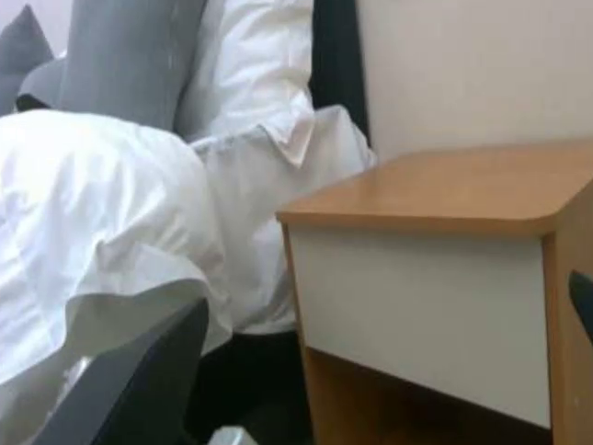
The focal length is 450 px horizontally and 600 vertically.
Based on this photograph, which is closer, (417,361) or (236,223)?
(417,361)

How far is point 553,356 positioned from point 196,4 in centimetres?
72.4

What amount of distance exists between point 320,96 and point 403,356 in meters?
0.516

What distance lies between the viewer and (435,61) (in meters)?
0.805

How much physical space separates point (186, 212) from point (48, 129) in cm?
17.0

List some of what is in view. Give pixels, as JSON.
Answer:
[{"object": "table", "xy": [463, 188]}]

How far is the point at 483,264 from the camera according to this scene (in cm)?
42.3

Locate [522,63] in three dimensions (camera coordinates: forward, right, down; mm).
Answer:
(682, 362, -192)

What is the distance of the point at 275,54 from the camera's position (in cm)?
83.2

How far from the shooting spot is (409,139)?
88.4 cm

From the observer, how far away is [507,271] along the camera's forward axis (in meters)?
0.405

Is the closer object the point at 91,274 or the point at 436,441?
the point at 91,274

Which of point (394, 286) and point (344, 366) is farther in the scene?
point (344, 366)

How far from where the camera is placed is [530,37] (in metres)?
0.665

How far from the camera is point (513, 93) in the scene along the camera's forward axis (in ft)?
2.305

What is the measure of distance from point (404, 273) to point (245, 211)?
1.046 ft

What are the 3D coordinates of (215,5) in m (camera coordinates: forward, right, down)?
(0.856, -0.143, -0.296)

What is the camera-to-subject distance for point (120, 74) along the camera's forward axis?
747 millimetres
